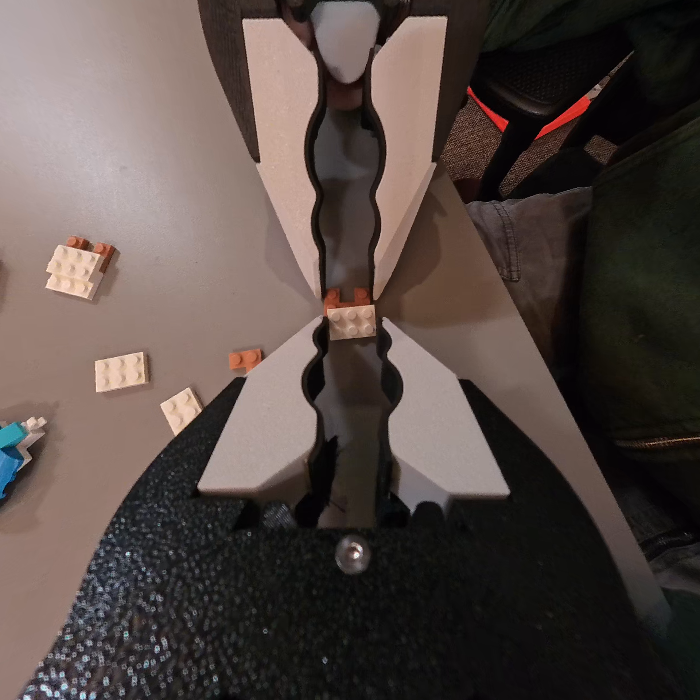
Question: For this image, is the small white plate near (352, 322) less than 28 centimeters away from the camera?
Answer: yes

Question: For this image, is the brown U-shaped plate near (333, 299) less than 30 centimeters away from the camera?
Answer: yes

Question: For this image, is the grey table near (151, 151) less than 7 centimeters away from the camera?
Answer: no

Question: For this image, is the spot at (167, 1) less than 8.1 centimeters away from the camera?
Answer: no

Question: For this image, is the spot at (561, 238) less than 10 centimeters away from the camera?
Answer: no

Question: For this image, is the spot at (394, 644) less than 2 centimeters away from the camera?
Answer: no

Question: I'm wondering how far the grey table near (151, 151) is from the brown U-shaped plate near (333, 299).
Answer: ~14.7 centimeters

